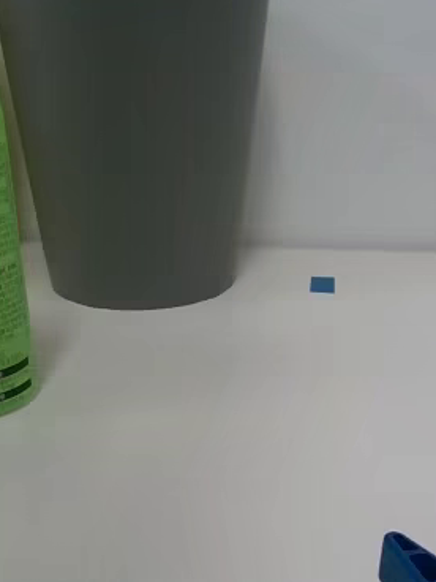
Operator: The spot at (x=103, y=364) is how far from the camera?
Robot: 0.379m
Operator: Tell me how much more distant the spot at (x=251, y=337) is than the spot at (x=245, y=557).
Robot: 0.191m
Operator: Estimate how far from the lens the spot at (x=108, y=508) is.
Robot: 0.251m
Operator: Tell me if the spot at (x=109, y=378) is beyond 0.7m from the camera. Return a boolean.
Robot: false
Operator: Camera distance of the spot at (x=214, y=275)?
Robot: 0.483m
